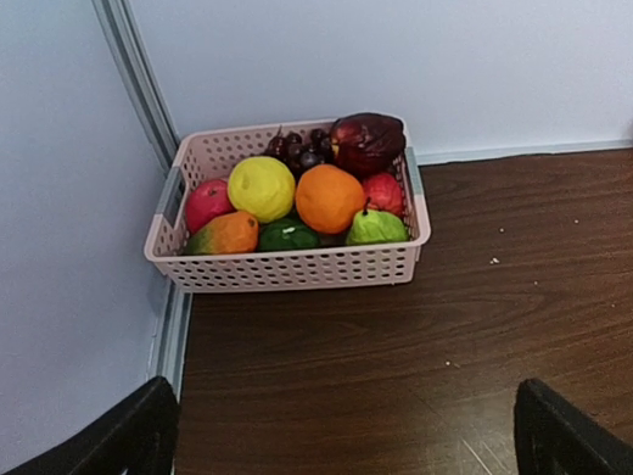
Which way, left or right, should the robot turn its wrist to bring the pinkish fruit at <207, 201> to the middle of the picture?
Left

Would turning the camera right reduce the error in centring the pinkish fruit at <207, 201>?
No

